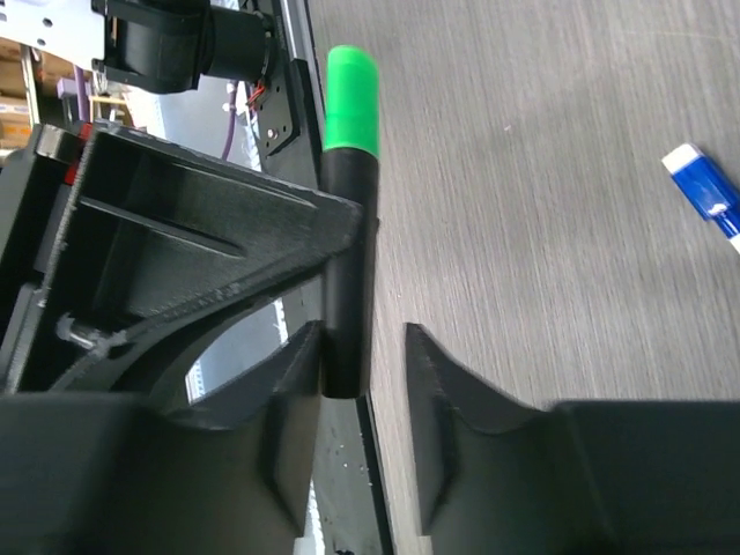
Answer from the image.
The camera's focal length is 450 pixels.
Measured in 3D, the distance from the spot at (399, 139) to the green pen at (349, 104) is 198 mm.
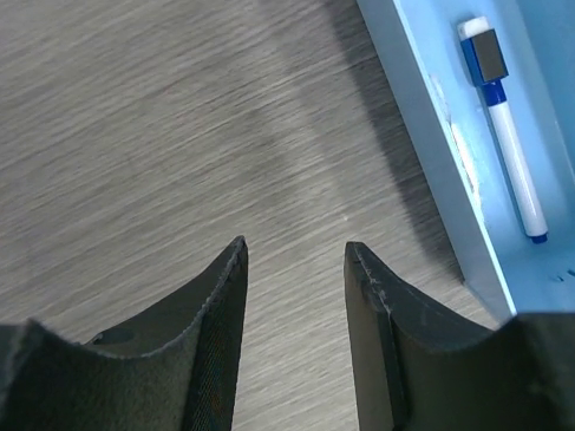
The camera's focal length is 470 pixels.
Measured in 3D, the distance from the blue-capped marker at (504, 130) to the spot at (570, 30) is 51 mm.
